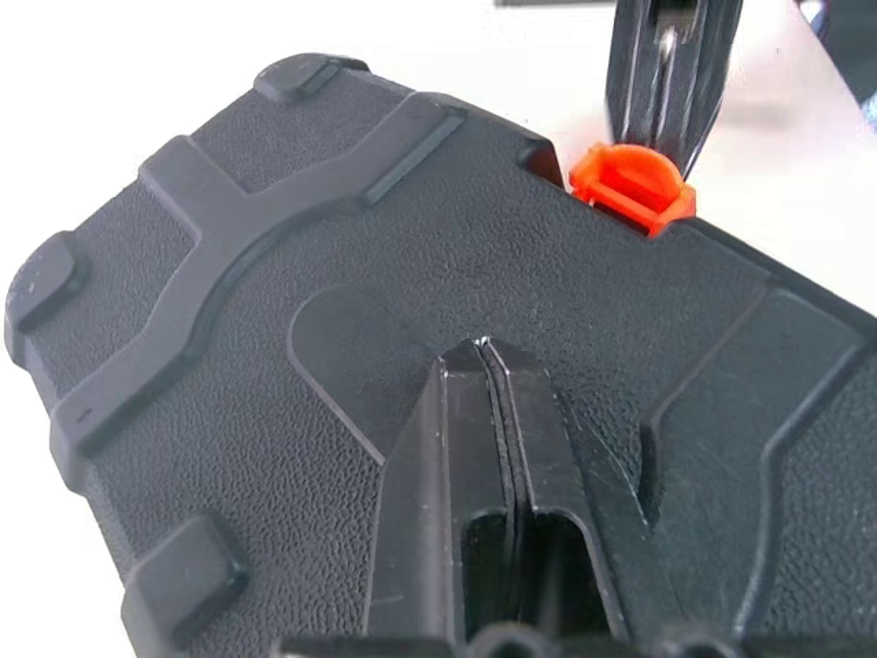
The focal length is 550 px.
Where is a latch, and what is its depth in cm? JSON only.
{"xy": [631, 183], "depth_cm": 12.5}
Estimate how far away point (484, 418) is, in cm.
6.9
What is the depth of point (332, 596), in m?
0.095
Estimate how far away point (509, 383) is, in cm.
7.8
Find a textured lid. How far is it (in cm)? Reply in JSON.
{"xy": [344, 247], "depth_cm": 14.0}
